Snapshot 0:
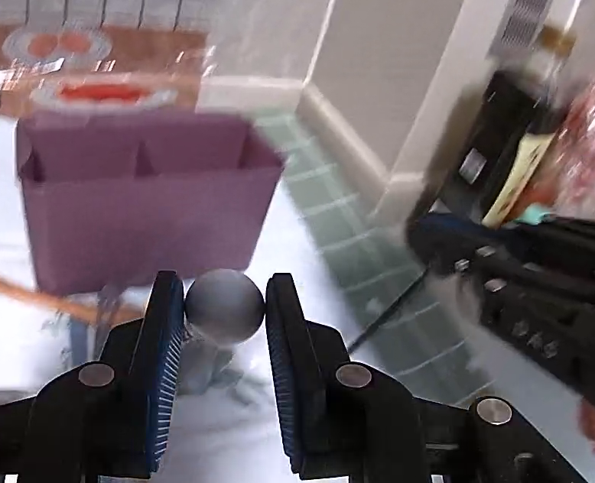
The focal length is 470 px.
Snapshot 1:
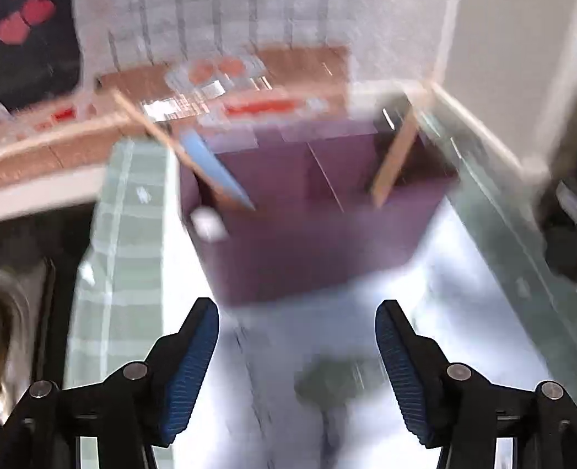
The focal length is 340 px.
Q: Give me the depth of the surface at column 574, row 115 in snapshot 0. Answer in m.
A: 0.379 metres
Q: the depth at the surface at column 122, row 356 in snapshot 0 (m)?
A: 0.085 metres
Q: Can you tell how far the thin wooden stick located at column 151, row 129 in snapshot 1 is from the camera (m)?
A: 0.204 metres
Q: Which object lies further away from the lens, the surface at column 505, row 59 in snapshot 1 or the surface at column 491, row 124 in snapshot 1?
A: the surface at column 491, row 124 in snapshot 1
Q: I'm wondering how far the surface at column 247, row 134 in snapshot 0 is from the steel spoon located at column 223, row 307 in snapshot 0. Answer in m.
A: 0.276 metres
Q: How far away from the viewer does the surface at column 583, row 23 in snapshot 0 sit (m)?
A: 0.421 metres
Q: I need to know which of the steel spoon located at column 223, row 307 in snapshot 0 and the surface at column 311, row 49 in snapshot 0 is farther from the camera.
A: the surface at column 311, row 49 in snapshot 0
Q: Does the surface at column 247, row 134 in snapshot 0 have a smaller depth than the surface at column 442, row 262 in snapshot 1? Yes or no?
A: no
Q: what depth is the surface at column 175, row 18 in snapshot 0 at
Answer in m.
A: 0.450 metres
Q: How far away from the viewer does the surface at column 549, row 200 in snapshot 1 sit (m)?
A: 0.316 metres
